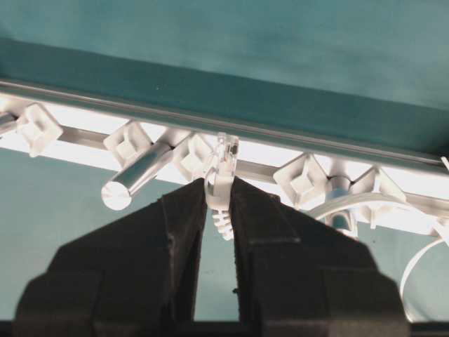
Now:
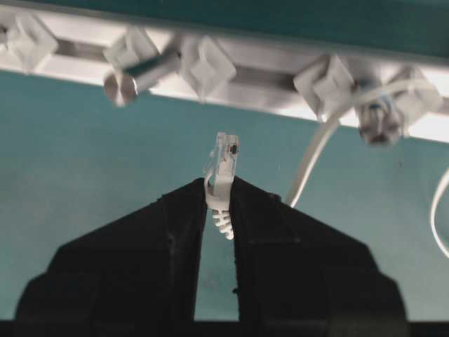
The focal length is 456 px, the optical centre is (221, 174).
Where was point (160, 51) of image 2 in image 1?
[153, 141]
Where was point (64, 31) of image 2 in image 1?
[68, 120]
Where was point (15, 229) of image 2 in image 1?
[18, 284]
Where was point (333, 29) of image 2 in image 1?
[312, 121]
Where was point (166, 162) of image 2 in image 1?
hidden
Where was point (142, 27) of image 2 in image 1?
[138, 121]
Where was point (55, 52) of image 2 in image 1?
[60, 138]
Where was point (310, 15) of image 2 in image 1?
[291, 108]
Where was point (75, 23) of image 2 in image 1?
[78, 114]
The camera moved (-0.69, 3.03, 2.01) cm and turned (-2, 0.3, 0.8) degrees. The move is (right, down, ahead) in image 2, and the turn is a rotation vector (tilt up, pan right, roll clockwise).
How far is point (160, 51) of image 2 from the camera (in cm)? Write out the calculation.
Match in image 1: (153, 141)
Lens distortion: small
With the camera's turn undone = (153, 141) rotated by (2, -0.3, -0.8) degrees = (150, 126)
Shift in y = 126 − 51 = 75 px
Pixels from centre = 126 − 174 = -48 px
Depth = (focal length × move down − pixels from centre × move ahead) ÷ shift = (456 × 3.03 − (-48) × 2.01) ÷ 75 = (1381.68 − (-96.48)) ÷ 75 = 1478.16 ÷ 75 = 19.7 cm
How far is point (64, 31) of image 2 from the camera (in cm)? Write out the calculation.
Match in image 1: (68, 120)
Lens distortion: small
With the camera's turn undone = (68, 120) rotated by (2, -0.3, -0.8) degrees = (64, 106)
Shift in y = 106 − 31 = 75 px
Pixels from centre = 106 − 174 = -68 px
Depth = (focal length × move down − pixels from centre × move ahead) ÷ shift = (456 × 3.03 − (-68) × 2.01) ÷ 75 = (1381.68 − (-136.68)) ÷ 75 = 1518.36 ÷ 75 = 20.2 cm
